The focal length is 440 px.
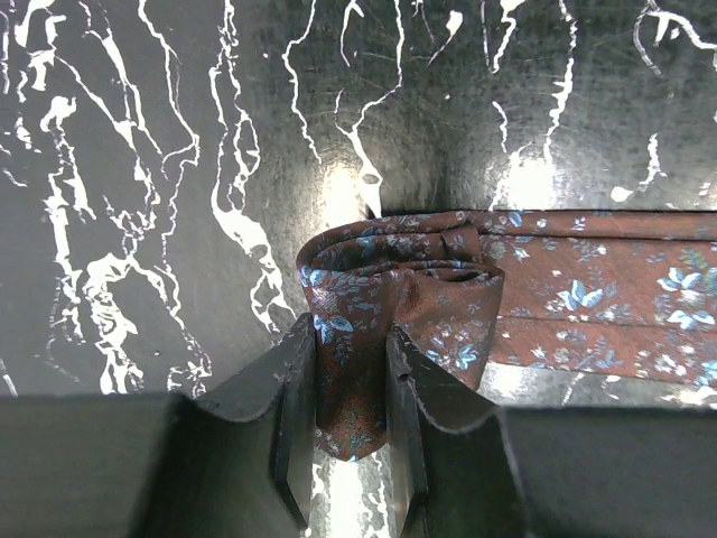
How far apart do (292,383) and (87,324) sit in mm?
196

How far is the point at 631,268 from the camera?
6.65 inches

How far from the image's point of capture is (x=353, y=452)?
0.129 metres

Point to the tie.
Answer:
[605, 304]

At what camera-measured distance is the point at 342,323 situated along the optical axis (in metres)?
0.120

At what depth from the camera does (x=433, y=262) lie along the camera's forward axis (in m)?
0.161

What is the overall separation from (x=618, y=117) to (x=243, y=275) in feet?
0.551

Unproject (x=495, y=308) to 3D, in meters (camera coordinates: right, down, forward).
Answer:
(0.047, 0.012, 0.150)

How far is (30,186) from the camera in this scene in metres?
0.217

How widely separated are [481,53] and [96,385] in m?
0.255

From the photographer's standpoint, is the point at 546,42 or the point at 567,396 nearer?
the point at 546,42

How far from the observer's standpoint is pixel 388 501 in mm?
225

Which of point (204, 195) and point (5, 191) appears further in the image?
point (5, 191)

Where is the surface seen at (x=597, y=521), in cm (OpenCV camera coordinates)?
(1.6, 1.6, 2.9)

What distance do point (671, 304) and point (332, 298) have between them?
140 millimetres

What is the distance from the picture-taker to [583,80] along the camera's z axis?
15.8 centimetres

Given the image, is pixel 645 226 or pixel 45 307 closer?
pixel 645 226

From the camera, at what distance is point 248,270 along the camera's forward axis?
0.206 m
